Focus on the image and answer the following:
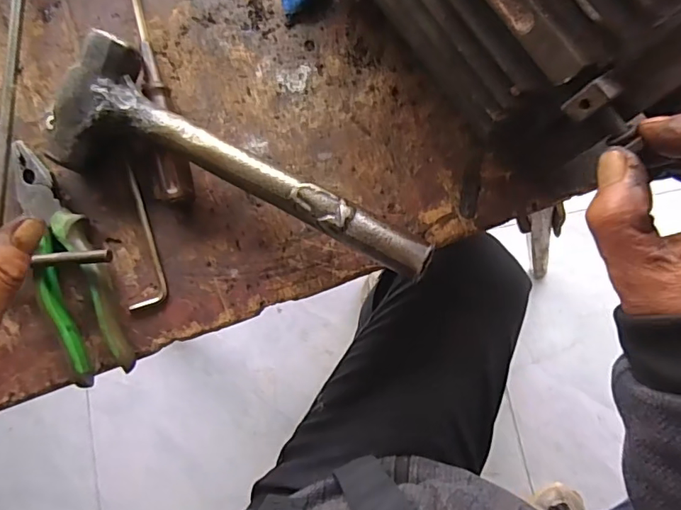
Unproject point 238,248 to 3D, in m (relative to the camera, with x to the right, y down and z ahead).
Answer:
(-0.080, -0.005, 0.391)

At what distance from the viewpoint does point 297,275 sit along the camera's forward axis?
1.267ft

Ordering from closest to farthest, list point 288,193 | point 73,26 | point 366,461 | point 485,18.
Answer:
point 485,18 < point 288,193 < point 366,461 < point 73,26

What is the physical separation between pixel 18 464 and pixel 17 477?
0.029 metres

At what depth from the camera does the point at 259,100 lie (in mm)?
405

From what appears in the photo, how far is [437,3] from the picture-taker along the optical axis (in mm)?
267

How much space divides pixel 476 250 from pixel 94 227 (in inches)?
12.87

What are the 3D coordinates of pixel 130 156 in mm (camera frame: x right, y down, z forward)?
(-166, -78, 394)

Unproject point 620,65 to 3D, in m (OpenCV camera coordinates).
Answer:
(0.127, -0.086, 0.227)

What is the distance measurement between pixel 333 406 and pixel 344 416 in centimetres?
2.0

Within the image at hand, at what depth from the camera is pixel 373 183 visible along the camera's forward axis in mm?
391

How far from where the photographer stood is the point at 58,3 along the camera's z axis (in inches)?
16.78

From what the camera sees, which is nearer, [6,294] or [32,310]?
[6,294]

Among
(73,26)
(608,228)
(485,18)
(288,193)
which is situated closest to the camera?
(608,228)

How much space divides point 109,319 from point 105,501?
784mm

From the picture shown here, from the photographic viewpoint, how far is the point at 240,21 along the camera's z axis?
41.5 cm

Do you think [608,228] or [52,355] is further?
[52,355]

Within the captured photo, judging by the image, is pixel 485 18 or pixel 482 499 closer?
pixel 485 18

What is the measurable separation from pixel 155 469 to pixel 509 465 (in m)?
0.671

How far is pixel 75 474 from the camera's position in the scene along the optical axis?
3.486 ft

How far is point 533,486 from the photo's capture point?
912 mm

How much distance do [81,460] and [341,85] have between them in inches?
40.76

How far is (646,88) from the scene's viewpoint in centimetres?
23.1
